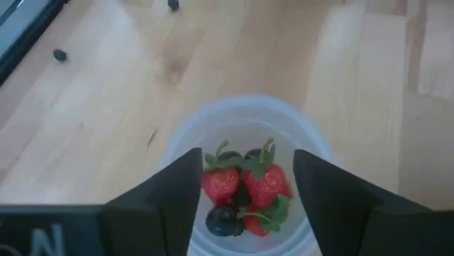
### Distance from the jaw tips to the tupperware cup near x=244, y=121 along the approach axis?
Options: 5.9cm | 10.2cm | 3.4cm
5.9cm

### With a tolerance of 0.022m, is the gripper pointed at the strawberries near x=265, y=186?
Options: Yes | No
No

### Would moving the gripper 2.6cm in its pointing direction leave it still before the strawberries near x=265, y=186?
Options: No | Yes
Yes

